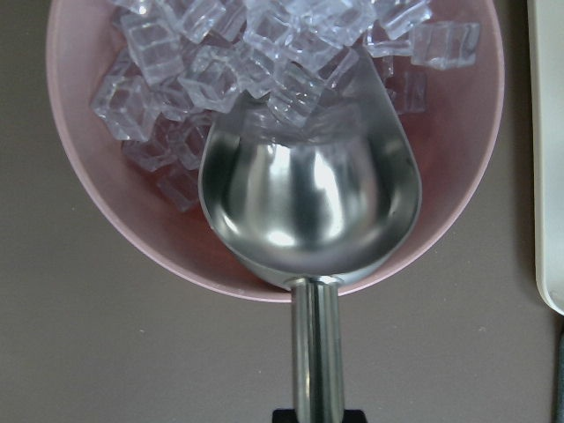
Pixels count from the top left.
camera-to-spot at (494, 359) distance:
0.314 m
the spot at (474, 293) distance to camera:
0.307 m
depth gap the spot at (538, 158) vs the spot at (13, 76):
0.062 m
